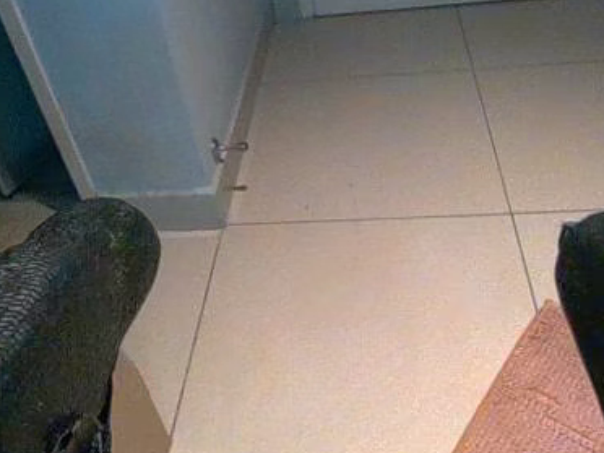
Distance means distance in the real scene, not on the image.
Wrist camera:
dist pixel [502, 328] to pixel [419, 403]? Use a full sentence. A string stretched from pixel [502, 328] to pixel [419, 403] would measure 17.3 cm.
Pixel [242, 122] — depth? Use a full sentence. Measured from the camera, pixel [242, 122] is 133.7 cm away.
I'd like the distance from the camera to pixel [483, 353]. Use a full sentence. Relative to the camera, pixel [483, 353] sits at a depth of 94.8 cm.
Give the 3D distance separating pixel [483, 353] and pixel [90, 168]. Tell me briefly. Straight-line distance, pixel [483, 353] to pixel [90, 168]: 69.5 cm.
